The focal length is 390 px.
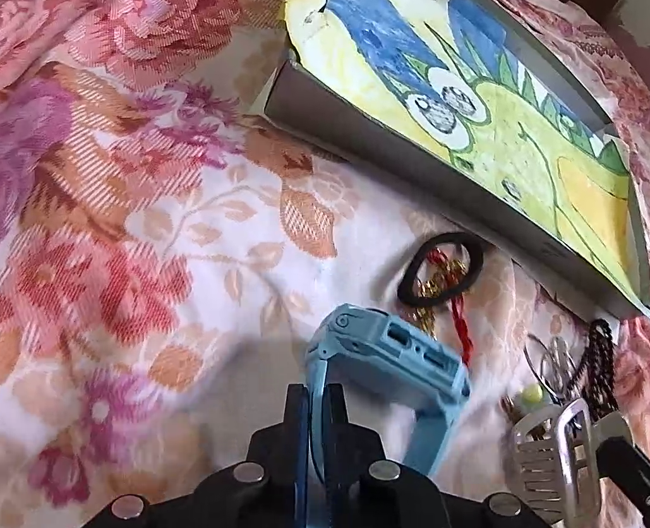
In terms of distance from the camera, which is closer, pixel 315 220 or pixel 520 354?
pixel 315 220

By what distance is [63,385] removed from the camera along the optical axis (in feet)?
0.293

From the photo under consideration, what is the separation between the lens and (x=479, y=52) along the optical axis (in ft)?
0.959

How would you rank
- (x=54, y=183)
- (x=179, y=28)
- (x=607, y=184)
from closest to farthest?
(x=54, y=183) < (x=179, y=28) < (x=607, y=184)

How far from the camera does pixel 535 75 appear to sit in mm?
330

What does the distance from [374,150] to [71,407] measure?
158mm

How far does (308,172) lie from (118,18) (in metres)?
0.149

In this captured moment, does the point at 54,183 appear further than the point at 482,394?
No

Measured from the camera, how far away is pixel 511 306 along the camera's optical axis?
0.615 ft

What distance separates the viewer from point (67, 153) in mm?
113

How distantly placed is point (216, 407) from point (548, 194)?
27.6cm

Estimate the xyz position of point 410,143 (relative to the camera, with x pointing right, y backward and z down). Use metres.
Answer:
(0.037, -0.163, -0.053)

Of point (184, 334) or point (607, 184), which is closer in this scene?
point (184, 334)

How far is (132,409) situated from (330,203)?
11.5 cm

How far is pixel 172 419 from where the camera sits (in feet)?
0.327

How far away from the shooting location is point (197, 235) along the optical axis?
127 millimetres

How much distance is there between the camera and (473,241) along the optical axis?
20.4 centimetres

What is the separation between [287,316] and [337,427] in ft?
0.199

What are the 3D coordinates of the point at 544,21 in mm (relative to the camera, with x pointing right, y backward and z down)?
(713, -935, -805)

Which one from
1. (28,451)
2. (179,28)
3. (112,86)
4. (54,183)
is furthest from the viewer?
(179,28)

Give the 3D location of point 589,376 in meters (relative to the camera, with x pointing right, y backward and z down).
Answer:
(0.199, -0.234, 0.079)

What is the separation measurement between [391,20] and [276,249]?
8.50 inches

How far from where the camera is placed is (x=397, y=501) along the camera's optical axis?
62 mm
